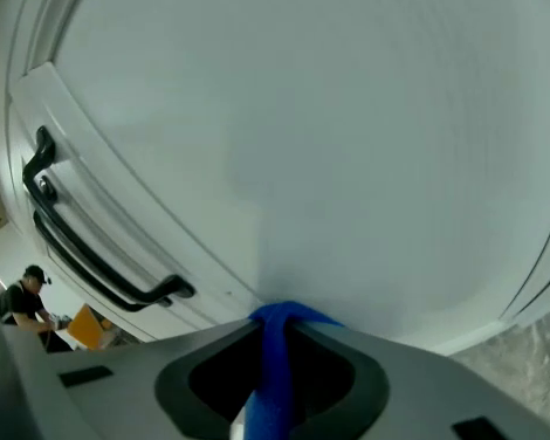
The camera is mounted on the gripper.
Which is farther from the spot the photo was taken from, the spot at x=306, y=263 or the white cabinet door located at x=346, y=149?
The spot at x=306, y=263
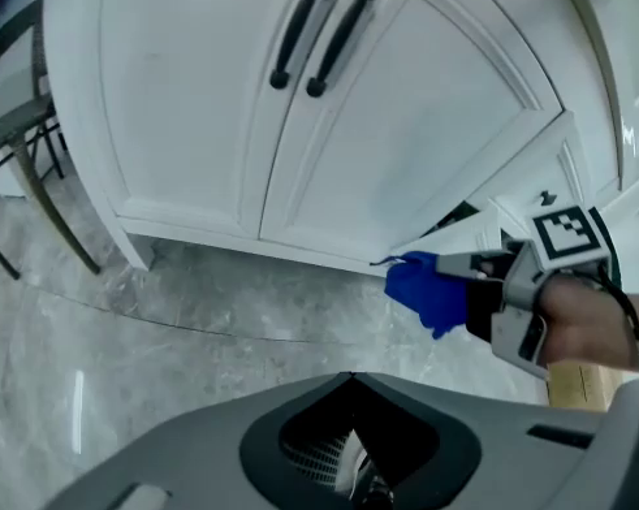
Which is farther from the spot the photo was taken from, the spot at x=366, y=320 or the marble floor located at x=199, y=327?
The spot at x=366, y=320
